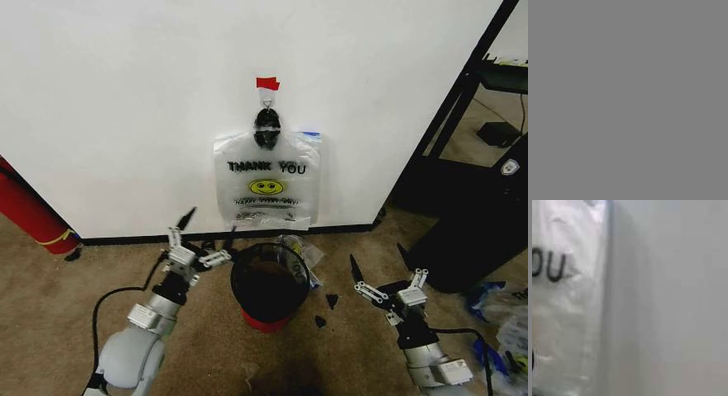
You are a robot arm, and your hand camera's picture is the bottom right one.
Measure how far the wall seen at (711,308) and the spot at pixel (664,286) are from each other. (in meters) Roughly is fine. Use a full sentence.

The spot at pixel (664,286) lies at a distance from the wall seen at (711,308) of about 0.08 meters.

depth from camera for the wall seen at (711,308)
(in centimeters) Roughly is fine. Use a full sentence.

Relative to the camera, the wall seen at (711,308) sits at a depth of 49 centimeters.

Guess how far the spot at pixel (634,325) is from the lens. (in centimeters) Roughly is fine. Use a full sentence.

The camera sees the spot at pixel (634,325) at a depth of 50 centimeters.

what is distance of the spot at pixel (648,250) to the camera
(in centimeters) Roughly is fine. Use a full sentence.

From the lens, the spot at pixel (648,250) is about 49 centimeters away.

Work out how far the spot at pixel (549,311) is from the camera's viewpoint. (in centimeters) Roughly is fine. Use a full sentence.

The estimated depth of the spot at pixel (549,311) from the camera is 43 centimeters.

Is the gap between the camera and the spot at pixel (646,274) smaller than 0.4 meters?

no

